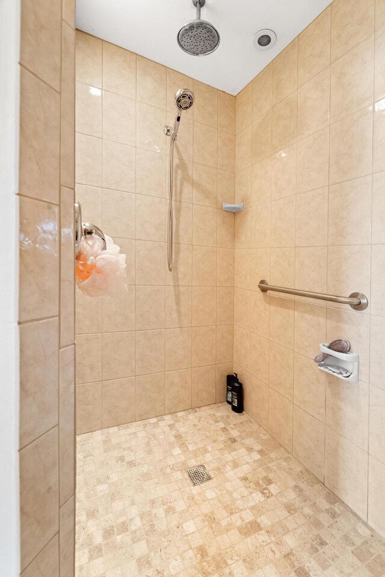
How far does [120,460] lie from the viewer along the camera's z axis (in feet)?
4.11

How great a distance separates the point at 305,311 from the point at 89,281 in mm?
1064

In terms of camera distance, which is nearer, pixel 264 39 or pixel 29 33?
pixel 29 33

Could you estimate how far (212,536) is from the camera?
0.91 metres

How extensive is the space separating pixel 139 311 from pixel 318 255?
104 cm

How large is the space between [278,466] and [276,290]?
34.9 inches

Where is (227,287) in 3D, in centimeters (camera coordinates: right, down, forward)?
(25, -1, 181)

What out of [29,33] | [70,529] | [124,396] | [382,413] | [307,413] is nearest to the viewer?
[29,33]

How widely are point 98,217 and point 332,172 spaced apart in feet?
3.93

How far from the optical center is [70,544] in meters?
0.44

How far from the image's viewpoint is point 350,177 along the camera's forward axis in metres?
1.04

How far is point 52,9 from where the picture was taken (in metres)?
0.38

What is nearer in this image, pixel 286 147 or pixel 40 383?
pixel 40 383

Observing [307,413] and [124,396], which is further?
[124,396]

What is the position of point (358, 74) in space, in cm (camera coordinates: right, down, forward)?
(67, -87, 101)

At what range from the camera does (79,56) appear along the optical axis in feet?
4.40

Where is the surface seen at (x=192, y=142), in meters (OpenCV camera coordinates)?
(0.00, -0.96, 1.63)

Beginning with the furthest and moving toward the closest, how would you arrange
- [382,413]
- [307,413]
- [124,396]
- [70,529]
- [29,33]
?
1. [124,396]
2. [307,413]
3. [382,413]
4. [70,529]
5. [29,33]

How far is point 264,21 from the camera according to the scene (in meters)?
1.23

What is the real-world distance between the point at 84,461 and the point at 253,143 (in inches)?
80.9

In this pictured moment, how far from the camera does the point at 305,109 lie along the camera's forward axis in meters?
1.24

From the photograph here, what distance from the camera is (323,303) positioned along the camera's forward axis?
3.82 ft

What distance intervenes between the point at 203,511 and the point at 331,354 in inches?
32.4
